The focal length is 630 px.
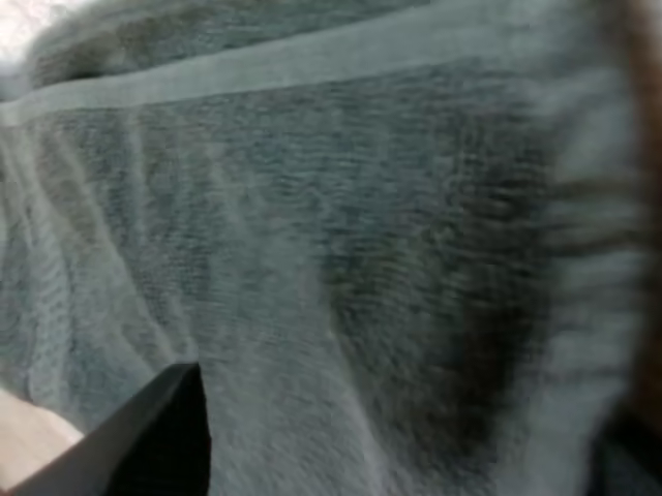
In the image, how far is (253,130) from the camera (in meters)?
0.15

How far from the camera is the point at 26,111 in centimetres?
19.6

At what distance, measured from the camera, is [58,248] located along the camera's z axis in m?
0.21

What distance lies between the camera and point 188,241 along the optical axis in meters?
0.15

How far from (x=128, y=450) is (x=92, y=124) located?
0.409 feet

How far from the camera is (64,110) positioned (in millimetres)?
179

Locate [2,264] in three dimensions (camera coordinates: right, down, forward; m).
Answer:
(-0.124, 0.002, 0.234)

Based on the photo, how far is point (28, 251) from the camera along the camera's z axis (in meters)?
0.22

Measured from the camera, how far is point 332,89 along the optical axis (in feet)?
0.44

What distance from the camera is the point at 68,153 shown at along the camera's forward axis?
0.18 m

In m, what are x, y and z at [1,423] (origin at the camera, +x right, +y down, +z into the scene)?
(-0.201, 0.099, 0.379)

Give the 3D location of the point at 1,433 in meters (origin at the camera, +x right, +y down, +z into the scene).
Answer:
(-0.206, 0.108, 0.389)

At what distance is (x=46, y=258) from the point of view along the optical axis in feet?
0.70
